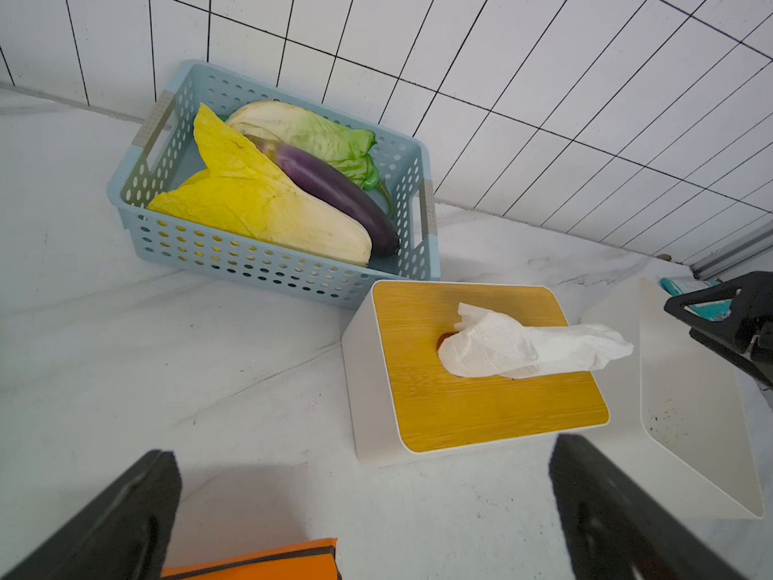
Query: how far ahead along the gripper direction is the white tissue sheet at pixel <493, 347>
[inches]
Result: 5.8in
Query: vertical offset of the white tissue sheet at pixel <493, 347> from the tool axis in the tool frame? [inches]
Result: Down 3.5in
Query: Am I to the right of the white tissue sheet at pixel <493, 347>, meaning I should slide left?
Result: Nope
